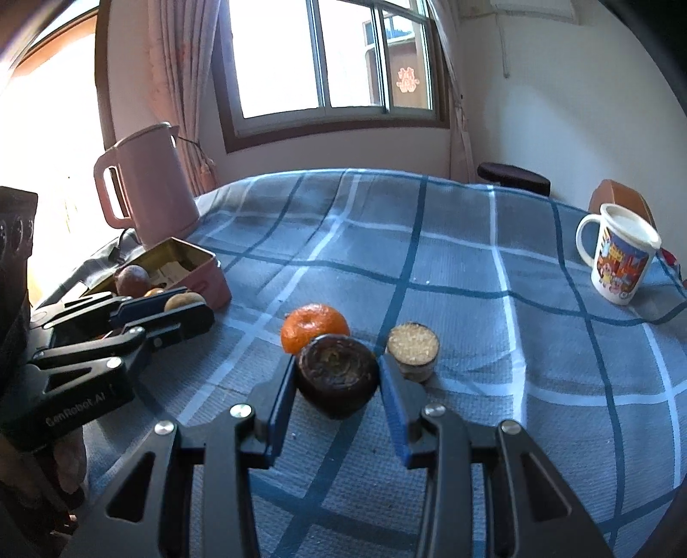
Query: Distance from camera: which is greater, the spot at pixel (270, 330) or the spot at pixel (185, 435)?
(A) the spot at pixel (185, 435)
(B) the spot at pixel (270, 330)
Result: B
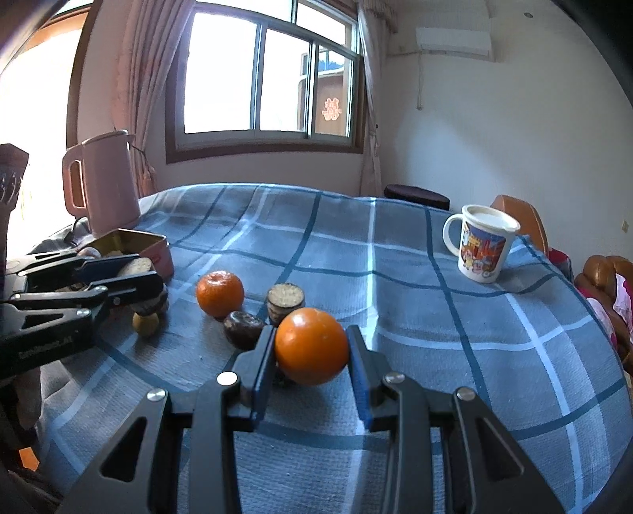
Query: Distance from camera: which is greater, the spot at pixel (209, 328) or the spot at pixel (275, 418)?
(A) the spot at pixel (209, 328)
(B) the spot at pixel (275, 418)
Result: A
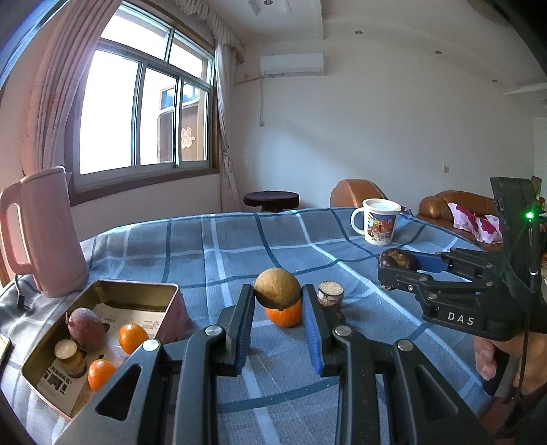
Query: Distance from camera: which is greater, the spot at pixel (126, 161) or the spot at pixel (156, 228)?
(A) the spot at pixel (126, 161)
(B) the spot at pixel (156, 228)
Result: A
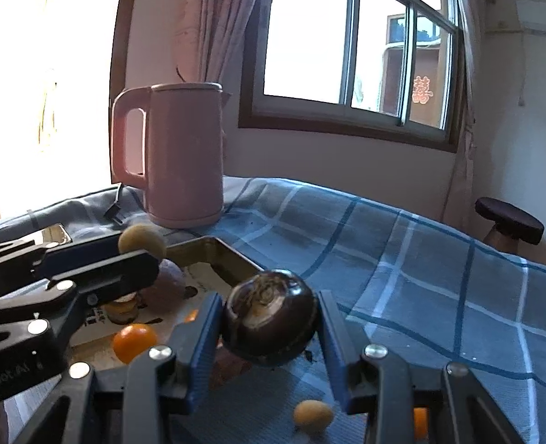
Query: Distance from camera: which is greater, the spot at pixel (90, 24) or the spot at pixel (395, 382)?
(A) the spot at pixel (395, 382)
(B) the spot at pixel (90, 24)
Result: B
